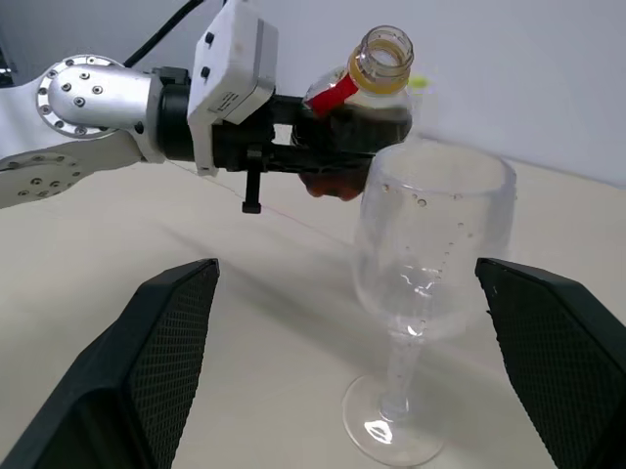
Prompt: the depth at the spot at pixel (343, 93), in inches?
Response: Roughly 8.6 in.

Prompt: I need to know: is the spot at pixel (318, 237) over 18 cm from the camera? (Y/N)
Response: Y.

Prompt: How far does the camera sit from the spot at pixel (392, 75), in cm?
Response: Somewhere near 20.4 cm.

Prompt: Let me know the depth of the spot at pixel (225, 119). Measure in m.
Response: It's about 0.223 m away.

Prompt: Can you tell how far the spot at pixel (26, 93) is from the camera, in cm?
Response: Its depth is about 23.2 cm.

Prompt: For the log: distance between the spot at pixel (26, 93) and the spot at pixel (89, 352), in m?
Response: The distance is about 0.242 m.

